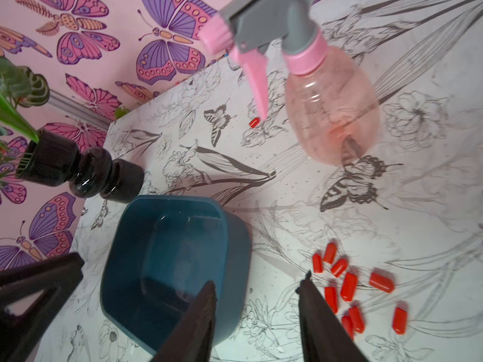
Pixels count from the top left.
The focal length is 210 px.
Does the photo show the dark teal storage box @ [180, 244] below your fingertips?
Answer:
No.
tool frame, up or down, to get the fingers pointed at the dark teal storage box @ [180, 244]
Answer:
Down.
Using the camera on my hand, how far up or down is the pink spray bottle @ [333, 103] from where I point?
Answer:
Up: 6.2 centimeters.
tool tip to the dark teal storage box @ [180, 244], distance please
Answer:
28.1 centimeters.
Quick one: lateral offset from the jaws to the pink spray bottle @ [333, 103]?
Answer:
Right: 6.0 centimeters.
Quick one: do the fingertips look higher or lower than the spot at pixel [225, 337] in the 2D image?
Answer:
Higher.
